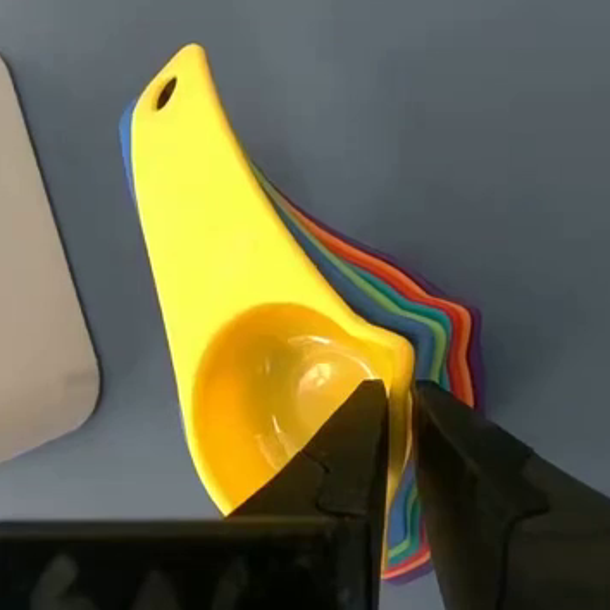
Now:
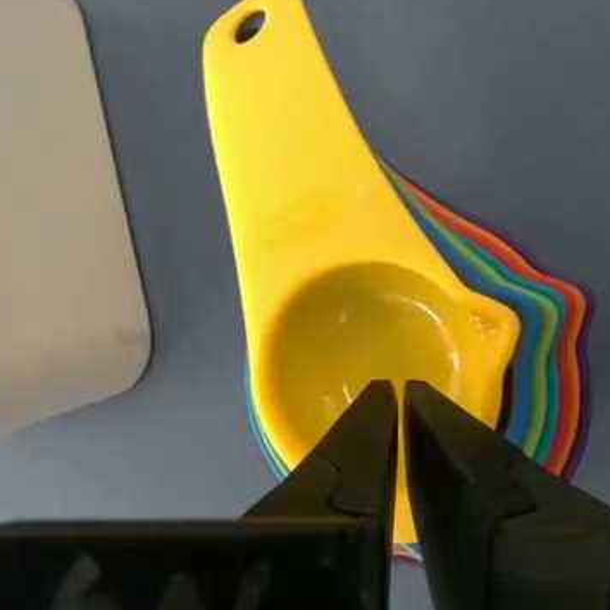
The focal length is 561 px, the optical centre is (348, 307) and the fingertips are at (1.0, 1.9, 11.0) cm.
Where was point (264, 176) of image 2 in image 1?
[182, 231]
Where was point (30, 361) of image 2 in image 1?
out of view
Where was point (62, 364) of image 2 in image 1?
[11, 410]
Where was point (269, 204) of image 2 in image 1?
[187, 260]
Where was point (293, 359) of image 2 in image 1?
[222, 400]
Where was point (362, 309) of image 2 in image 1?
[278, 341]
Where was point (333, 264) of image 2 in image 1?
[247, 308]
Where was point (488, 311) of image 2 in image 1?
[382, 341]
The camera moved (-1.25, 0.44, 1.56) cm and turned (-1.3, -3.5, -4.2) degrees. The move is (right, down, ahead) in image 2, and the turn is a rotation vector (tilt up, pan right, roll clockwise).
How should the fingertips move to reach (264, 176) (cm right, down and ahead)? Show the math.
Match in image 1: (182, 231)
Lens distortion: small
With the camera's turn undone = (182, 231) rotated by (1.3, 3.5, 4.2) degrees = (224, 209)
Disparity in x = 224 - 264 = -40 px
Pixels from centre = 224 - 348 = -124 px
Depth = (focal length * move right - pixels from centre * move ahead) / disparity = (561 * (-1.25) - (-124) * 1.56) / (-40) = (-701.25 - (-193.44)) / (-40) = -507.81 / (-40) = 12.7 cm
Right of the camera = (x - centre x) * depth / focal length = (264 - 348) * 12.7 / 561 = -1.9 cm
Down from the camera = (y - centre y) * depth / focal length = (176 - 307) * 12.7 / 561 = -3.0 cm
Offset = (right, down, depth) - fingertips = (-1.9, -3.0, 12.7) - (1.0, 1.9, 11.0) = (-2.9, -4.9, 1.7) cm
Between the fingers? no
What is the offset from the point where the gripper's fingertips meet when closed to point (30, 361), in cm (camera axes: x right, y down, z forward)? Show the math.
Match in image 1: out of view, so can't triangulate
Estimated depth ≈ 17.0 cm
Right of the camera = (x - centre x) * depth / focal length = (30 - 348) * 17.0 / 561 = -9.6 cm
Down from the camera = (y - centre y) * depth / focal length = (361 - 307) * 17.0 / 561 = 1.6 cm
Offset = (right, down, depth) - fingertips = (-9.6, 1.6, 17.0) - (1.0, 1.9, 11.0) = (-10.6, -0.3, 6.0) cm
Between the fingers? no
